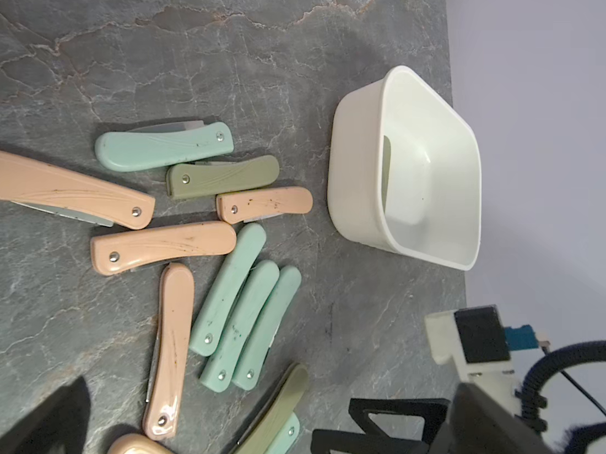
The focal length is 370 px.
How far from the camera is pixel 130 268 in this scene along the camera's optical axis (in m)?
0.22

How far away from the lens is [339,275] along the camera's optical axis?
0.38m

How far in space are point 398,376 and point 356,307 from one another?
121 millimetres

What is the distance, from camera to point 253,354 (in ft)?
0.93

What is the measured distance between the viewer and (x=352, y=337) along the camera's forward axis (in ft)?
1.31

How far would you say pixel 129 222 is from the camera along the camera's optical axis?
0.685 feet

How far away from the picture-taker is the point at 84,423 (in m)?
0.09

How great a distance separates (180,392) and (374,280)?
0.831 feet

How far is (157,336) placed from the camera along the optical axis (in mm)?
229

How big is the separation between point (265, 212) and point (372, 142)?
10.9 centimetres

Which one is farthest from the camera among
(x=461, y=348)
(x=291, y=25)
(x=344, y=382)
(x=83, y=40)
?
(x=344, y=382)

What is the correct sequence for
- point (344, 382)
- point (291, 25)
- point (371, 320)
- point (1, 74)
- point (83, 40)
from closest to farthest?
point (1, 74) < point (83, 40) < point (291, 25) < point (344, 382) < point (371, 320)

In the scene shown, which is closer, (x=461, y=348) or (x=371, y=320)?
(x=461, y=348)

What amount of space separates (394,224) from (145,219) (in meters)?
0.32

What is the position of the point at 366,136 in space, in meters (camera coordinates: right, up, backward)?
(0.054, 0.075, -0.331)

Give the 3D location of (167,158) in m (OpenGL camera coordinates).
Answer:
(-0.087, 0.041, -0.227)

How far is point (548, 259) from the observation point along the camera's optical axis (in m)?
0.60

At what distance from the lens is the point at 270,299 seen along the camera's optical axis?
298mm

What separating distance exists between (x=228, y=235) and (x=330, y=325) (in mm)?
157

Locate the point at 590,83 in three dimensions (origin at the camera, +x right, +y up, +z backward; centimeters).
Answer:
(40.3, 19.4, -56.9)

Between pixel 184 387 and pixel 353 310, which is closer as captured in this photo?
pixel 184 387

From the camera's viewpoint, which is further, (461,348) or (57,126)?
(461,348)

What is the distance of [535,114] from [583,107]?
55 mm
